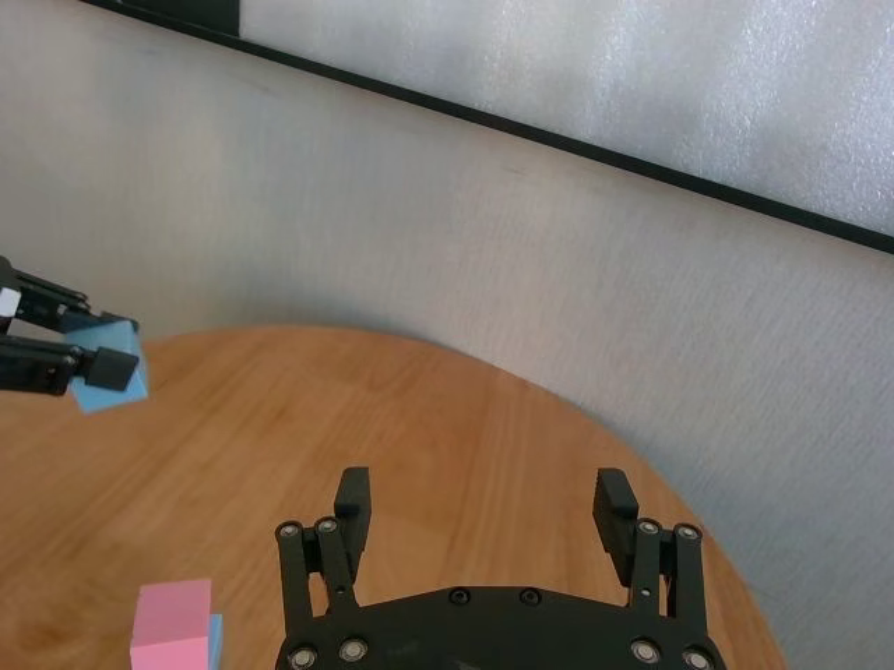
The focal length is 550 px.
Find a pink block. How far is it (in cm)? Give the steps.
Location: (172, 621)
Endpoints: (134, 624), (208, 624)
Span in pixels = 208 - 134 = 74 px
Physical span: about 3.0 cm
Distance = focal length * physical span / span in pixels = 550 * 3.0 / 74 = 22.3 cm
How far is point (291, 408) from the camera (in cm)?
47.3
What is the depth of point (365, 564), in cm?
35.6
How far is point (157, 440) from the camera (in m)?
0.410
